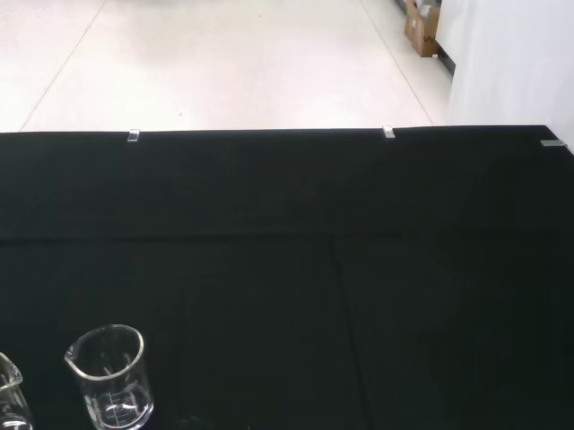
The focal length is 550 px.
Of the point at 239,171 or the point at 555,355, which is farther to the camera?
the point at 239,171

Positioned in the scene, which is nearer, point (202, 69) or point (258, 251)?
point (258, 251)

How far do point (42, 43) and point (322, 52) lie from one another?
5.445ft

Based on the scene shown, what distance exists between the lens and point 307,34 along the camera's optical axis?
11.766 ft

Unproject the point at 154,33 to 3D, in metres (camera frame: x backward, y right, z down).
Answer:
(-3.466, -0.845, -1.151)

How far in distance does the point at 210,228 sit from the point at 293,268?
0.152 m

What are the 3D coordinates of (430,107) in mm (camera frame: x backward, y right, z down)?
(-2788, 713, -550)

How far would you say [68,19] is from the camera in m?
3.632

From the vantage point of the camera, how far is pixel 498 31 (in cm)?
138.9

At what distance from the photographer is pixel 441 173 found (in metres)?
0.970

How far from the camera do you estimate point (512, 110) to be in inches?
52.04

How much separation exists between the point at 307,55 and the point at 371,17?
0.909 meters

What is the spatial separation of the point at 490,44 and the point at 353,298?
101.3 cm

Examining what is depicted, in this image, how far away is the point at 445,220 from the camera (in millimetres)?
859

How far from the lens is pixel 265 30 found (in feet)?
11.854

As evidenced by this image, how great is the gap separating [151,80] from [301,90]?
79.3 cm

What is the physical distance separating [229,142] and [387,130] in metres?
0.319

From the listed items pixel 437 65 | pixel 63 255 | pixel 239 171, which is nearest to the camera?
pixel 63 255

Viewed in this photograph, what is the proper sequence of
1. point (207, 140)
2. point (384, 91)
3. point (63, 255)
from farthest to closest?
point (384, 91) > point (207, 140) > point (63, 255)

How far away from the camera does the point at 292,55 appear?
10.790ft

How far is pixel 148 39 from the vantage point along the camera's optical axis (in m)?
3.376

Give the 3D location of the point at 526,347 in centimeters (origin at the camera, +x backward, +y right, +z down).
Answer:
(-66.1, 28.3, 15.7)

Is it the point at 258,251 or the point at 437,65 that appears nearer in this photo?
the point at 258,251
